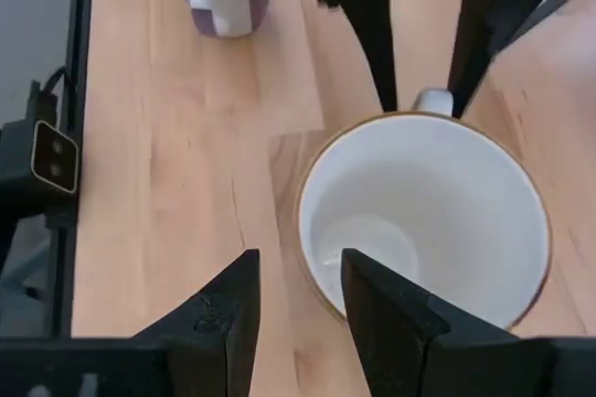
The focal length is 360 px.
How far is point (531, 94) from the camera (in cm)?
27.8
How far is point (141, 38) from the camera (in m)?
0.321
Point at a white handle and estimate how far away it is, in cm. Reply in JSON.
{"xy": [434, 99], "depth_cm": 17.3}
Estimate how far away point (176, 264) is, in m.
0.254
